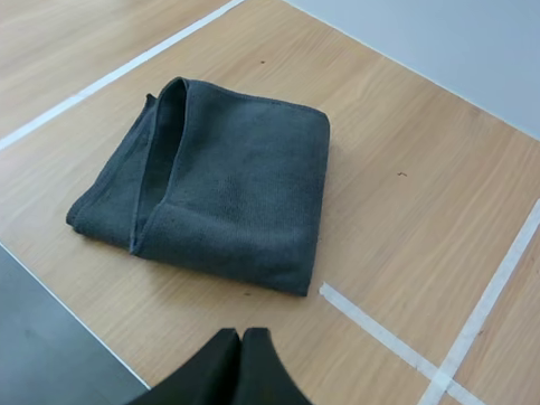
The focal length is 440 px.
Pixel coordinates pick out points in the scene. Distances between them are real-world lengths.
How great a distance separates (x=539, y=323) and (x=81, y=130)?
463 mm

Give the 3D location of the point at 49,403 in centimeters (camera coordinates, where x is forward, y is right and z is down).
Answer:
(96.4, -49.2, 45.0)

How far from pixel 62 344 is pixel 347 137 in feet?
2.997

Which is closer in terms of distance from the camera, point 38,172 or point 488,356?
point 488,356

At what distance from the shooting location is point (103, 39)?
530 millimetres

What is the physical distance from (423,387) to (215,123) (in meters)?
0.280

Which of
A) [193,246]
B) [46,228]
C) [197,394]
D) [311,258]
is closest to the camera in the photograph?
[197,394]

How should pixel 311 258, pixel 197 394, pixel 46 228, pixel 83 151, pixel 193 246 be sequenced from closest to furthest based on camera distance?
pixel 197 394
pixel 193 246
pixel 311 258
pixel 46 228
pixel 83 151

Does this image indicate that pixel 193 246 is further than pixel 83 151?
No

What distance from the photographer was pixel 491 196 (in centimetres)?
42.1

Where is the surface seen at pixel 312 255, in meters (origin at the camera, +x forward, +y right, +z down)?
(0.347, 0.034, 0.043)

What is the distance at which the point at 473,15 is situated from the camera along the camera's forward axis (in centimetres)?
43.6

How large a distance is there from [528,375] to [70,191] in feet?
1.380

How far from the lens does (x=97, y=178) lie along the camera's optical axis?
0.408 m

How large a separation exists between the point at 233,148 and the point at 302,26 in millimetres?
259

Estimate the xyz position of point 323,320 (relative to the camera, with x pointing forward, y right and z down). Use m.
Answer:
(0.343, 0.043, 0.095)

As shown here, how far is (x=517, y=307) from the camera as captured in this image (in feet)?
1.163

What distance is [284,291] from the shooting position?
1.141ft

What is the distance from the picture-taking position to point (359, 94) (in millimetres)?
496

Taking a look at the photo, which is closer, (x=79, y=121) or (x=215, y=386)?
(x=215, y=386)

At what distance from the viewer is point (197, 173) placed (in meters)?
0.377

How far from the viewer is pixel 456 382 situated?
317mm

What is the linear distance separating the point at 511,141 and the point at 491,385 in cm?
27.3
